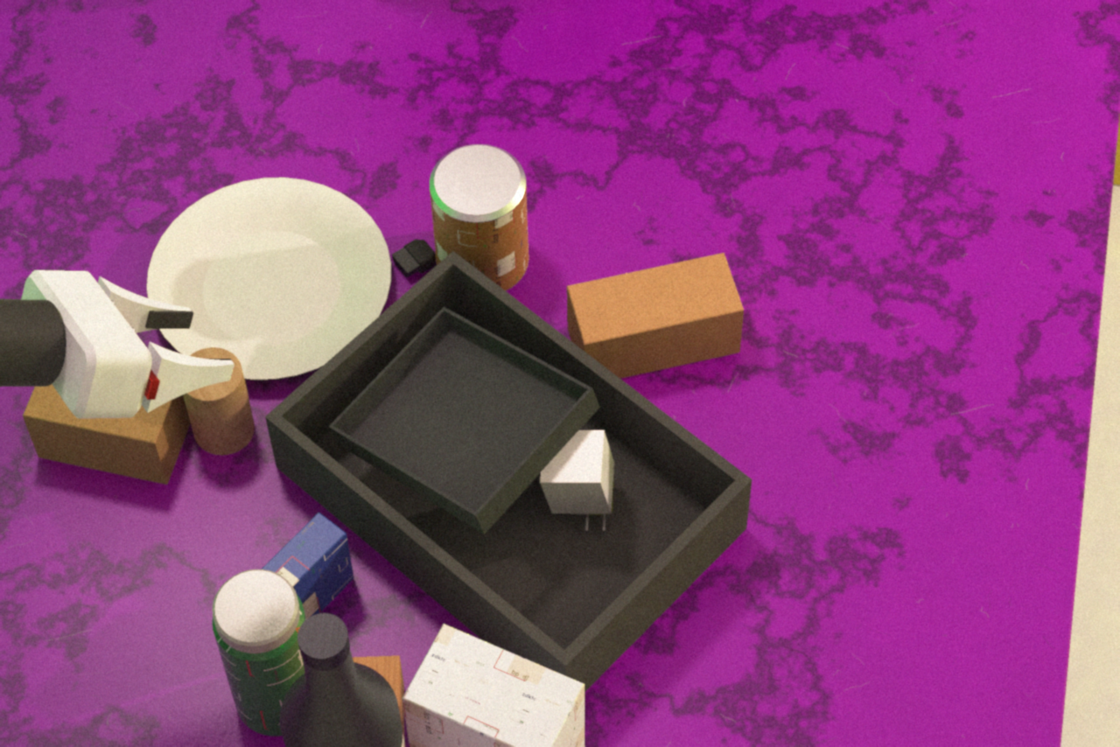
Estimate the camera's range to the plate near (272,274). Report lengths in cm. Round it.
=> 197
Where along the depth axis is the tray near (465,418), counting from the camera (cm)? Round it.
=> 182
Distance between the spot at (522,687) and the block near (580,476) please
Report lengths in cm. Round it.
=> 22
distance from camera to the spot at (600,4) (cm)? Round it.
=> 212
The spot at (522,687) — depth (cm)? Round it.
=> 161
What is the direct line distance between the plate near (272,274) and the tray near (465,418) (cm)? Round it.
=> 24
In the actual world, the spot at (600,4) is how far from the cylinder near (220,409) (cm)? Round it.
=> 53
